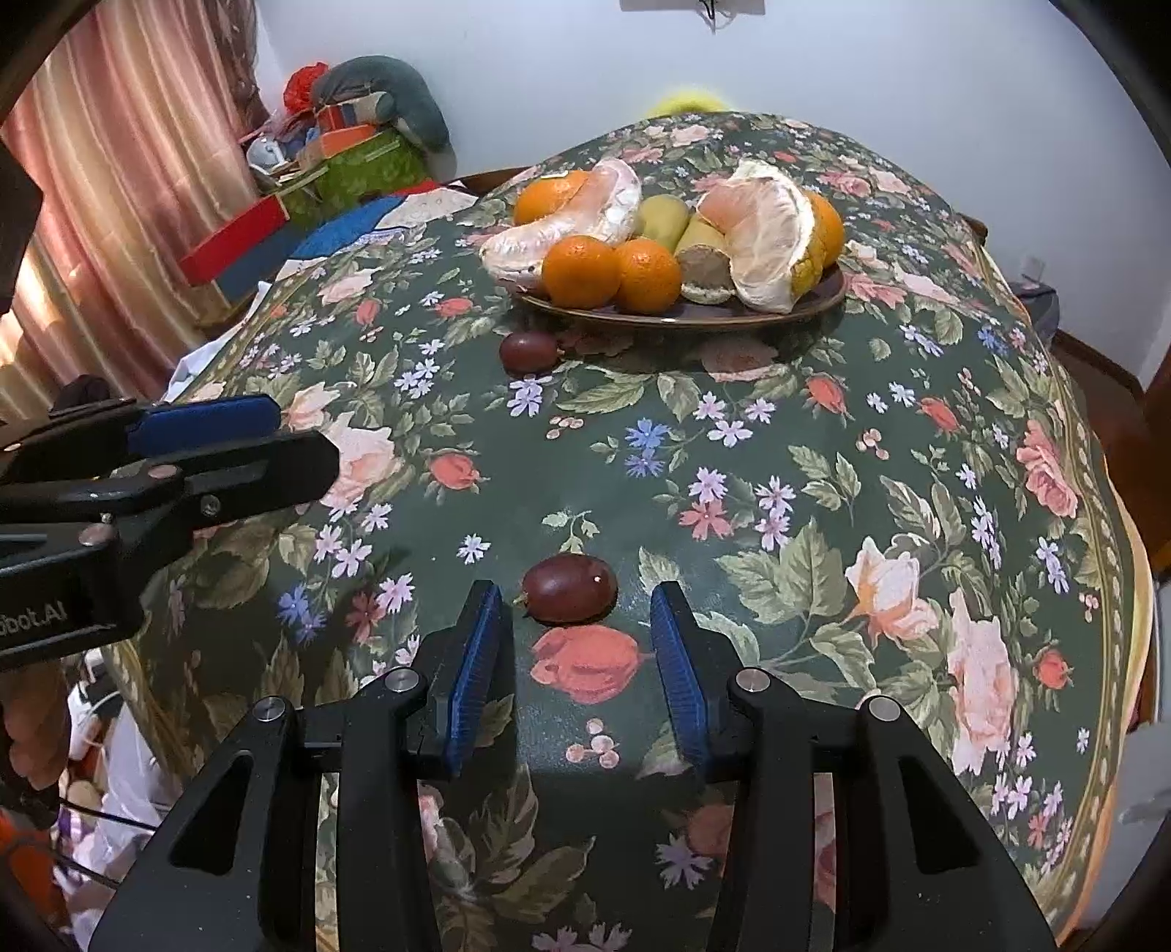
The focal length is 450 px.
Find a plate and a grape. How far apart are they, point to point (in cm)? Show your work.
Plate: pixel (820, 305), depth: about 17.0 cm
Grape: pixel (569, 577), depth: about 12.2 cm
Difference across the image: about 15.4 cm
Depth difference = 17.0 - 12.2 = 4.8 cm
Straight-line distance = sqrt(difference across the image^2 + depth difference^2) = sqrt(15.4^2 + 4.8^2) = 16.1 cm
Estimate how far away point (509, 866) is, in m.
0.079
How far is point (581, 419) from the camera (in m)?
0.175
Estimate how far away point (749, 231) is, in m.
0.173
